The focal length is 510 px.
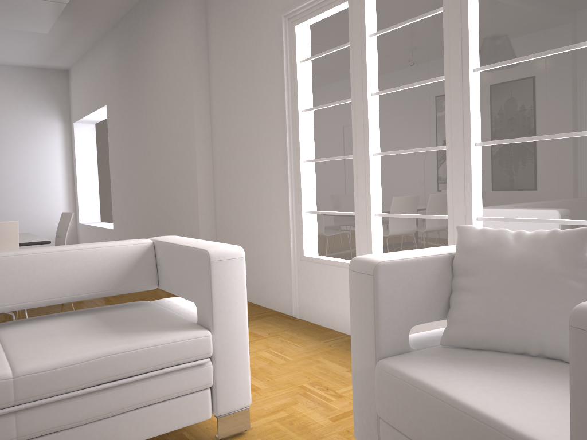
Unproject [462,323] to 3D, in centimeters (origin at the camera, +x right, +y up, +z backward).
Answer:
(61, -41, -182)

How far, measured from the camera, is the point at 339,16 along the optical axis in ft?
12.1

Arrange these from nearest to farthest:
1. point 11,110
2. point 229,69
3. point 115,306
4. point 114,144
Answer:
point 115,306, point 229,69, point 114,144, point 11,110

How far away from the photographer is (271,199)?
447cm

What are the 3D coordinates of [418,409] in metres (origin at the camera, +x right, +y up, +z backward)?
(0.38, -0.61, -1.56)

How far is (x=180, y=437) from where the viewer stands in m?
2.28

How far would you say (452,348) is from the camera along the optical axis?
1.84 meters

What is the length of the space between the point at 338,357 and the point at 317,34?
238 centimetres

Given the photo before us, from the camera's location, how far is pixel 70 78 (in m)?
9.77

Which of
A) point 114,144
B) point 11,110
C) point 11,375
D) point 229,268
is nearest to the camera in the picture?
point 11,375

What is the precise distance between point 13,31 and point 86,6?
1668 mm

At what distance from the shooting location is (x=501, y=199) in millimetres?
2704

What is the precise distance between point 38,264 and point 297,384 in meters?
1.48

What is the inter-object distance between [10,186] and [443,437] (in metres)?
9.78

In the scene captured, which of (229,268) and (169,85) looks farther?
(169,85)

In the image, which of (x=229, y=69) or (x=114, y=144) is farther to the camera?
(x=114, y=144)

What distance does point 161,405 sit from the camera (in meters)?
2.05

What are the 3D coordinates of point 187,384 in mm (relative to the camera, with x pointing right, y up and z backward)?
(-440, -725, -2101)

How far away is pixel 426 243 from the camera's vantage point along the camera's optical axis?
314 centimetres

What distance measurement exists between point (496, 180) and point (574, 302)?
1.17 m

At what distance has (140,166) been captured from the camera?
6.74 meters

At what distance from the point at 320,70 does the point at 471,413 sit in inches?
118

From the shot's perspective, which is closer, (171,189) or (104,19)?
(171,189)
